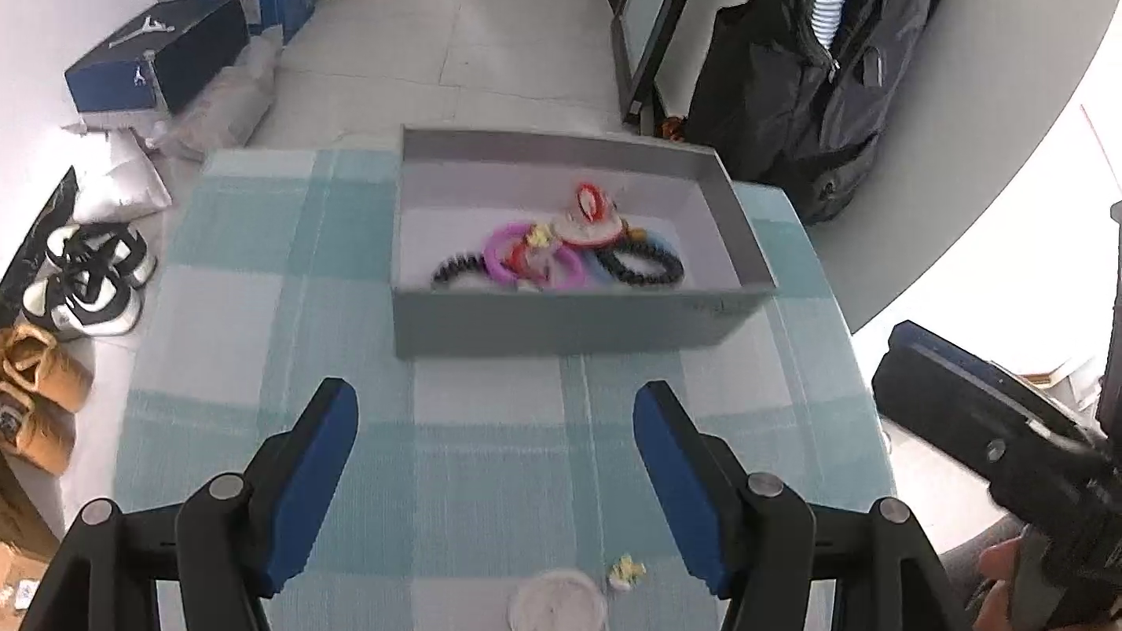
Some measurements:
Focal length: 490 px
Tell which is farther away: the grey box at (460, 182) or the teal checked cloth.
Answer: the grey box
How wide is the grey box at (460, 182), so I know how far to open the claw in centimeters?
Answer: 11.3cm
